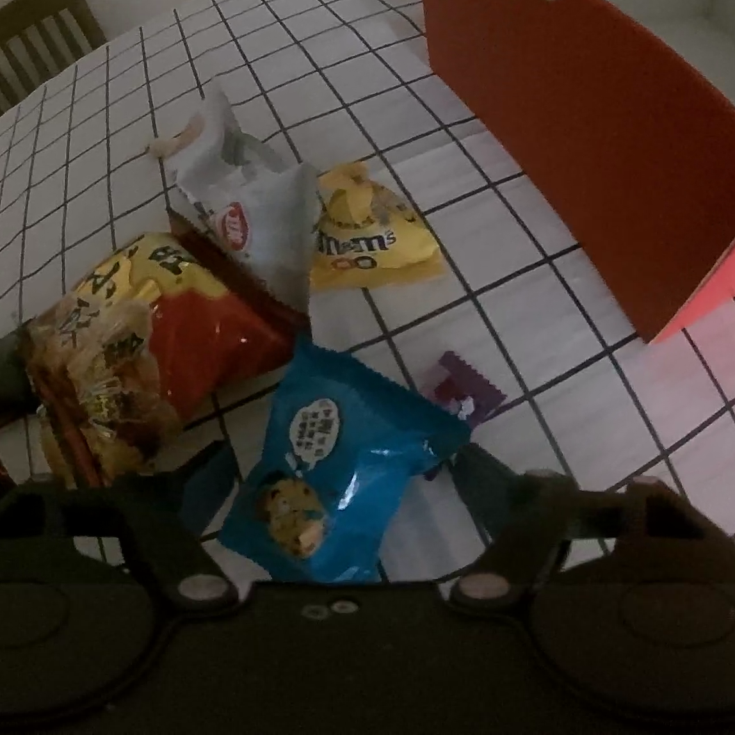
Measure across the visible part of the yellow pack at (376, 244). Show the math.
True size ≈ 4.3 cm
Endpoints: (374, 181), (378, 285)
Size in pixels = √((378 − 374)² + (285 − 181)²) = 104 px
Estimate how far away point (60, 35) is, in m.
0.705
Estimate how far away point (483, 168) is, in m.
0.214
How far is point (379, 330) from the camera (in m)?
0.191
